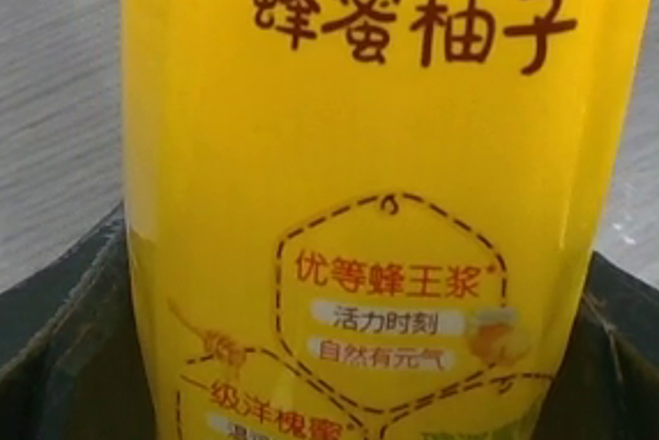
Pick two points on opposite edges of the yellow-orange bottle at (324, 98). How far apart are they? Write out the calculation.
Physical size: about 4.6 cm
Opposite edges: (127, 92), (622, 109)
Size in pixels = sqrt((622 - 127)^2 + (109 - 92)^2) = 495 px
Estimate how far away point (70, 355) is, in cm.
8.3
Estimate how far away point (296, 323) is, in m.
0.09
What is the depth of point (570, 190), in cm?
8.3
